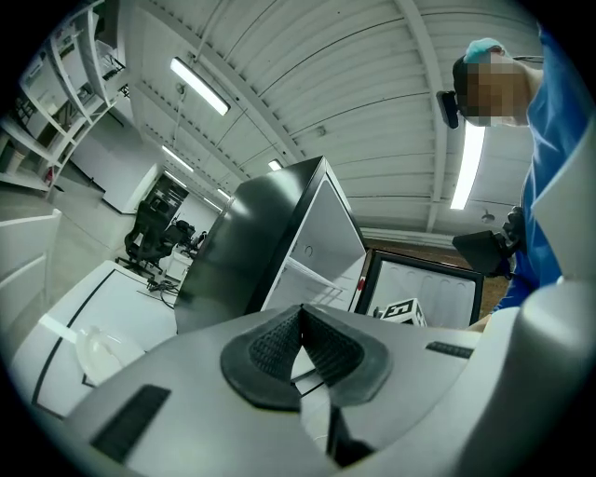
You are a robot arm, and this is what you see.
What distance separates point (x=254, y=152) from the camera in meters? 2.55
Point (x=186, y=157) or point (x=223, y=241), farther from camera? point (x=186, y=157)
From the camera's point of view, is point (x=263, y=160) or point (x=352, y=219) farther away? point (x=263, y=160)
Is point (x=242, y=161) farther from the camera than point (x=401, y=208), or is it the other way around? point (x=242, y=161)
Give me the direct distance from point (x=242, y=161) to point (x=263, y=160). Answer in meters. 0.65
Estimate, in the real 3D scene, the distance from point (x=352, y=219) to point (x=223, y=241). Answer in meters. 0.32
Please determine how far apart point (x=401, y=208) and point (x=186, y=157) are. Answer in meters. 5.94
